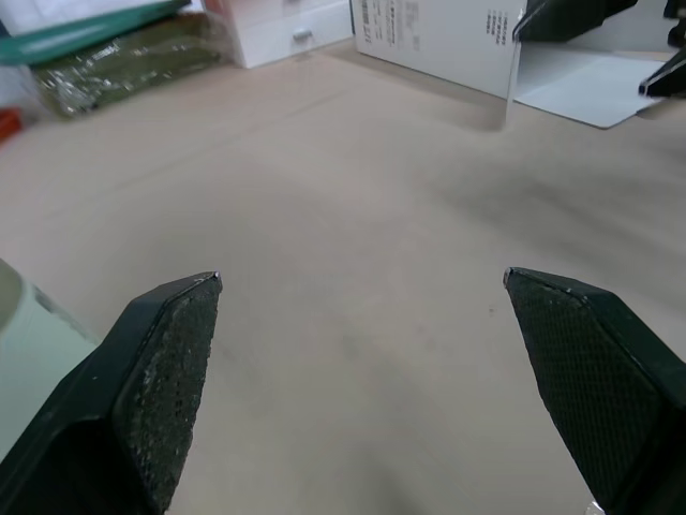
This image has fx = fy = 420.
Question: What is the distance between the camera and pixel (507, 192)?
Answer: Pixel (507, 192) sits about 262 mm away.

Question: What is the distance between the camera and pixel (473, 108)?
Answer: Pixel (473, 108) sits about 355 mm away.

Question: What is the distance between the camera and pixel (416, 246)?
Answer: Pixel (416, 246) sits about 235 mm away.

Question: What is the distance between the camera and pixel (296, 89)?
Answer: Pixel (296, 89) sits about 453 mm away.

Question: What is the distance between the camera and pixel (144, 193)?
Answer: Pixel (144, 193) sits about 320 mm away.

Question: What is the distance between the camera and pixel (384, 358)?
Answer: Pixel (384, 358) sits about 179 mm away.

